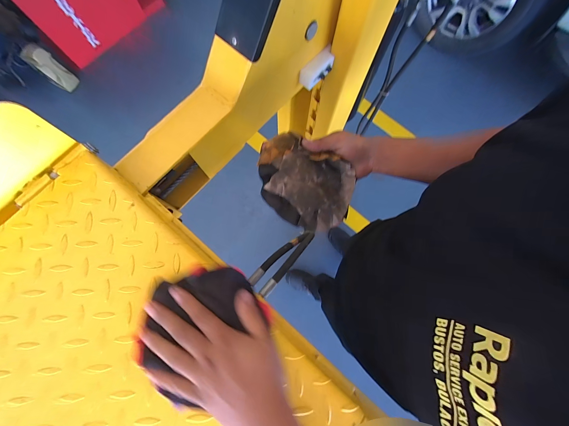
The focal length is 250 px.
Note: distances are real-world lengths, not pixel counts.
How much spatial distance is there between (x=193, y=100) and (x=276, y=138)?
188 mm

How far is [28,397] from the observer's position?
0.946 feet

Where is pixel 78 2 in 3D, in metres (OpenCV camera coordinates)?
(-1.230, -1.265, 1.478)

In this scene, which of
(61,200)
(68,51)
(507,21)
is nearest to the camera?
(61,200)

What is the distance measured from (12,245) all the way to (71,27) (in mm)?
1961

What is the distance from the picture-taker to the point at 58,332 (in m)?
0.306

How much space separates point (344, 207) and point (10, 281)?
1.552 feet

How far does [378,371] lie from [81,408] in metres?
0.504

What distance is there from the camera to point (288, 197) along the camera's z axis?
363mm

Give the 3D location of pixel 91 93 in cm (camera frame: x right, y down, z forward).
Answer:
(-146.2, -91.0, 187.9)

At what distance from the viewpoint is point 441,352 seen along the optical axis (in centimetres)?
19.8

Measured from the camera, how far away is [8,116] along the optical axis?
300 millimetres

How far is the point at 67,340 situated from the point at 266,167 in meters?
0.336

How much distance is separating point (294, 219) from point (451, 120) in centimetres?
199.7

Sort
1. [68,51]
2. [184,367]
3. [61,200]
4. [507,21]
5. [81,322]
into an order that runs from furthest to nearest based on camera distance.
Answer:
[68,51]
[507,21]
[61,200]
[81,322]
[184,367]

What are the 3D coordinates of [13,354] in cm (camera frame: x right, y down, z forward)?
(-32.7, 17.1, 29.9)

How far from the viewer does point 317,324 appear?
3.993ft

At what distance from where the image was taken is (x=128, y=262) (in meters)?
0.326

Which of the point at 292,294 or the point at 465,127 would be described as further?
the point at 465,127

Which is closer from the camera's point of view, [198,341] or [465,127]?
[198,341]

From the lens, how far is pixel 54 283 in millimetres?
319

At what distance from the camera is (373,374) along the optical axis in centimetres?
51.8

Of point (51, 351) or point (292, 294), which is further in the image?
point (292, 294)
